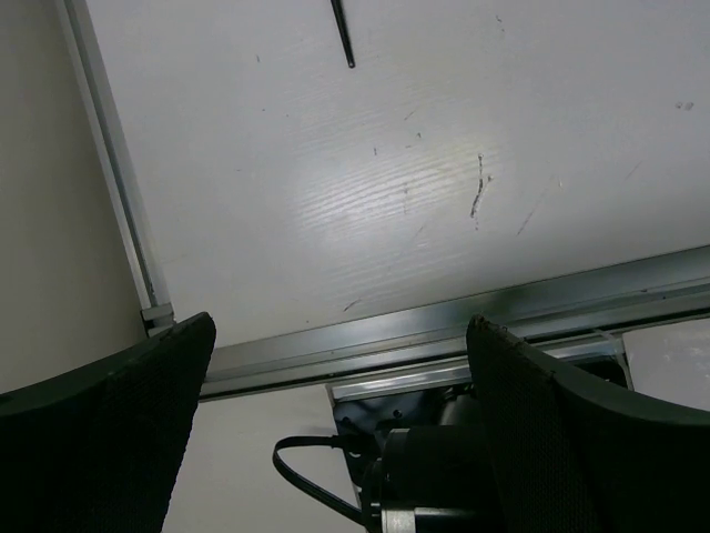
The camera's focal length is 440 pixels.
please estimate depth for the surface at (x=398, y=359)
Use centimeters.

Depth: 32.0 cm.

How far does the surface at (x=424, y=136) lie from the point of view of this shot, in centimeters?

Its depth is about 29.3 cm.

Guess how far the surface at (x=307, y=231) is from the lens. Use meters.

0.326 m, roughly.

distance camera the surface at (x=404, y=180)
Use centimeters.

Roughly 30.1 cm from the viewpoint.

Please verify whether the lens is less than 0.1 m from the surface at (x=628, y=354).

No

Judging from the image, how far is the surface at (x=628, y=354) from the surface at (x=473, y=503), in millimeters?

The distance is about 160 mm.

